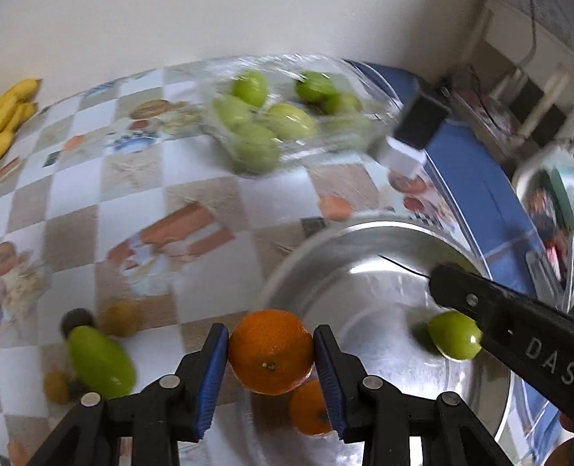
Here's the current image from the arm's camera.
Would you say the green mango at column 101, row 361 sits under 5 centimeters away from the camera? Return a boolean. False
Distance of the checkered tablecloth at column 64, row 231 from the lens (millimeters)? Approximately 188 millimeters.
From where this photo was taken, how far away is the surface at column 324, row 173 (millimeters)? 260 millimeters, roughly.
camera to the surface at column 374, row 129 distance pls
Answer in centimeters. Roughly 25 centimeters from the viewpoint.
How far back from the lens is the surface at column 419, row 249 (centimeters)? Roughly 21 centimeters from the viewpoint.
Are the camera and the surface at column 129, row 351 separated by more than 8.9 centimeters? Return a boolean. True
